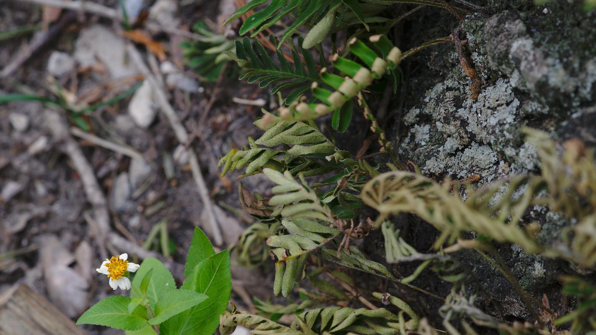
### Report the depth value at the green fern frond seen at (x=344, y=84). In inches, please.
It's roughly 7.3 inches from the lens.

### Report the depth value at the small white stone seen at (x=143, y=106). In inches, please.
It's roughly 13.4 inches from the lens.

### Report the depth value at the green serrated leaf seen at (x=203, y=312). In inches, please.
It's roughly 8.8 inches from the lens.

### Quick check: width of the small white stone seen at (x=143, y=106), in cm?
Approximately 1.5 centimeters.

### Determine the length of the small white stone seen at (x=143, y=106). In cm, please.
Best guess, 2.6 centimeters.

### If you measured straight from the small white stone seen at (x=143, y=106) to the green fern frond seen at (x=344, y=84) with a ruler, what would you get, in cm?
About 18.8 centimeters apart.

